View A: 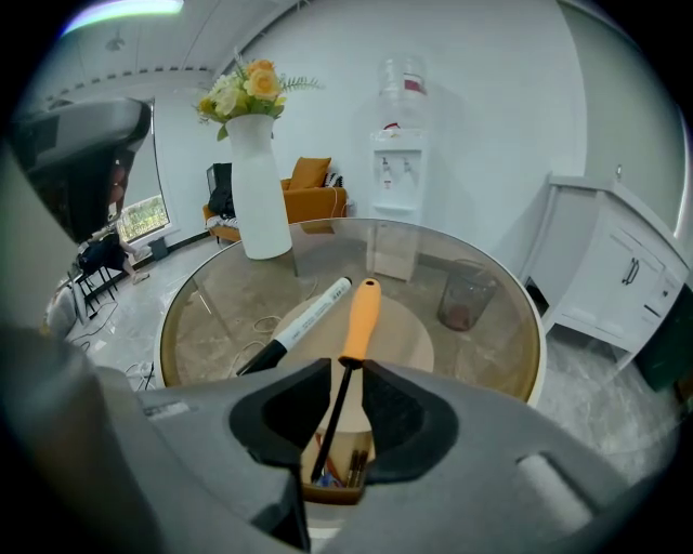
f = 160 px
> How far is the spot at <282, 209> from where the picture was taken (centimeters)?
26.4 cm
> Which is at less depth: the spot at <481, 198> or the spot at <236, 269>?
The spot at <236, 269>
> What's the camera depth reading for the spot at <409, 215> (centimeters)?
79.8 cm
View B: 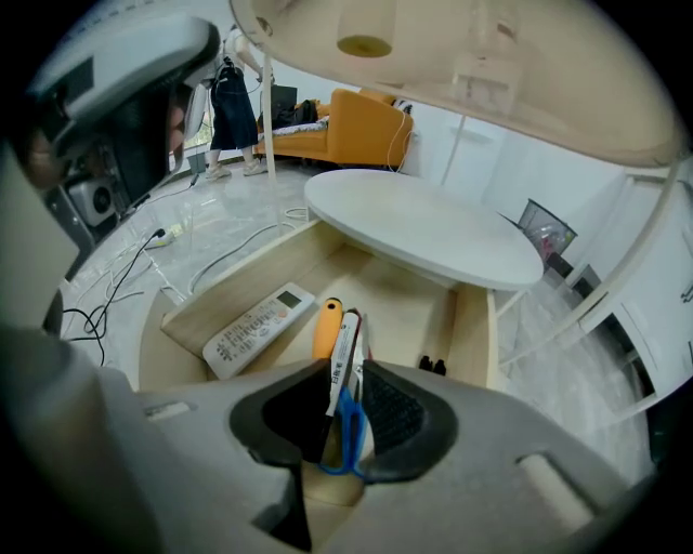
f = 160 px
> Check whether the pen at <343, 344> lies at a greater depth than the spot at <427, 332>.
No
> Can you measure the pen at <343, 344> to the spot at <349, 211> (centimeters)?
14.0 cm
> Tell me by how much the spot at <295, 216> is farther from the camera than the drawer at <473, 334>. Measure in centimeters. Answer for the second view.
44.2 cm
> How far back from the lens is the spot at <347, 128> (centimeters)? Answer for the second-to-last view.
97.9 cm
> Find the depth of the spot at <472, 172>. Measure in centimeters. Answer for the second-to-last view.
73.0 cm
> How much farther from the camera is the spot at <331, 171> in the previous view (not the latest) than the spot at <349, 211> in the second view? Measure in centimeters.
105.7 cm
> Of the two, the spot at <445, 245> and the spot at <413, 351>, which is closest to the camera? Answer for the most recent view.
The spot at <445, 245>
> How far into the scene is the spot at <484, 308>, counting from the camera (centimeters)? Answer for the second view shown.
14.0 cm
